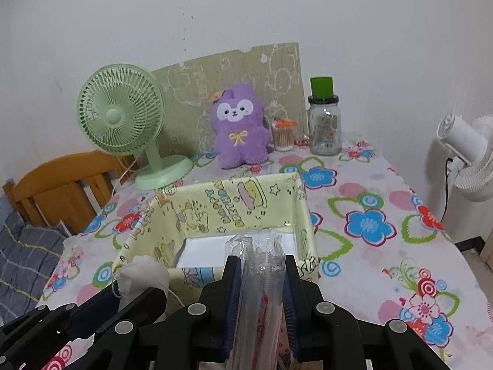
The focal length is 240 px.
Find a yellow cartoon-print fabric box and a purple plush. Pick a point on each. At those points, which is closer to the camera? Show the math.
Yellow cartoon-print fabric box: at (247, 204), depth ≈ 32.2 cm
Purple plush: at (236, 120), depth ≈ 54.7 cm
Comparison: 32.2 < 54.7
Closer to the camera: yellow cartoon-print fabric box
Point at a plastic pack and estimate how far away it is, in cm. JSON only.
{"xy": [251, 366], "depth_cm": 10.6}
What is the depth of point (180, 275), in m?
0.187
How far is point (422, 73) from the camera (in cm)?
53.4
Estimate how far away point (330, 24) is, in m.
0.491
